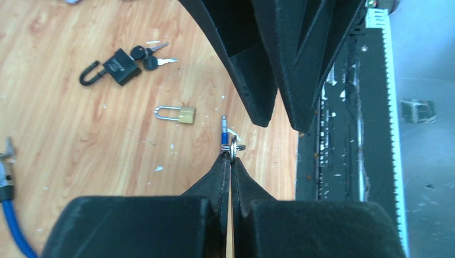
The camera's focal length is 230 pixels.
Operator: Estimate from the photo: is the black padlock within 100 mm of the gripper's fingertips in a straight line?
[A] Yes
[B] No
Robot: B
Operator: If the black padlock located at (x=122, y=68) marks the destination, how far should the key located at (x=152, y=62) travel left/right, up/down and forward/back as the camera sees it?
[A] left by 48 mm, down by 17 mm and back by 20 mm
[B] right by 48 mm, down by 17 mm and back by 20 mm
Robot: A
